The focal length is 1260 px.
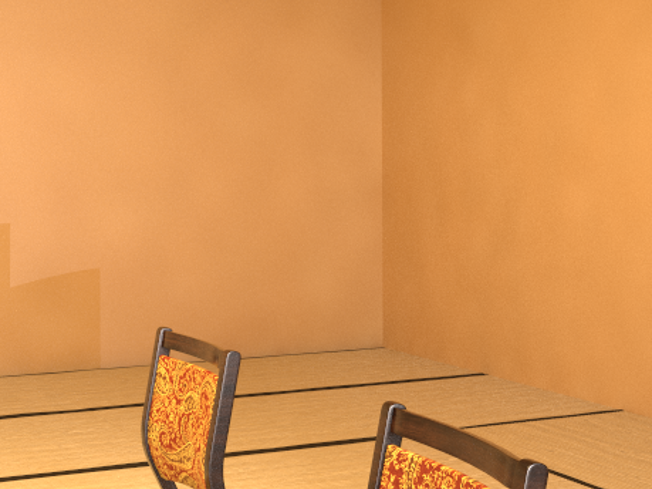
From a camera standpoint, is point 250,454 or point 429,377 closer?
point 250,454

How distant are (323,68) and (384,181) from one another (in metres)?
0.66

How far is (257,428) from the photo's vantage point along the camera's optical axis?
4.51 m

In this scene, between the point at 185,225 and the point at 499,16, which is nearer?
the point at 499,16

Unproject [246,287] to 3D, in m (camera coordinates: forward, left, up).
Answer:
(6.21, 0.39, -0.21)

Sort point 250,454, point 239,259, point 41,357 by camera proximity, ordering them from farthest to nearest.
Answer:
1. point 239,259
2. point 41,357
3. point 250,454

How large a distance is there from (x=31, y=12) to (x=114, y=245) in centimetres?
112

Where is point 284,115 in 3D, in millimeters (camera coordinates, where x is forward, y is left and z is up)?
(6249, 204, 637)

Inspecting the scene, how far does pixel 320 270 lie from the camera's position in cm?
638

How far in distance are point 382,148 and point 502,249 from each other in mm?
1199

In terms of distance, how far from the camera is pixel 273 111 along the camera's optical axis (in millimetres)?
6222

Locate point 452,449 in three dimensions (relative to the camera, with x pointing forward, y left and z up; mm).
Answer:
(1869, -188, -305)

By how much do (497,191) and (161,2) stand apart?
1.83 metres

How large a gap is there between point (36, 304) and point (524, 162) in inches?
90.4

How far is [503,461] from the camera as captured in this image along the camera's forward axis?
1.69m

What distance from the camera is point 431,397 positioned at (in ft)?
16.7

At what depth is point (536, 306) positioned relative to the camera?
17.4 feet

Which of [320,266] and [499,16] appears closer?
[499,16]

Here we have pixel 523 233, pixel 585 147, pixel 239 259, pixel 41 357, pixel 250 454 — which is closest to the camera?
pixel 250 454

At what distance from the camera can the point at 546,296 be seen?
5232 mm

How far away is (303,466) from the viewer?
392 cm

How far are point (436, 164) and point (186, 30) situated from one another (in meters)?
1.35

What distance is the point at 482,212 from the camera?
565 centimetres
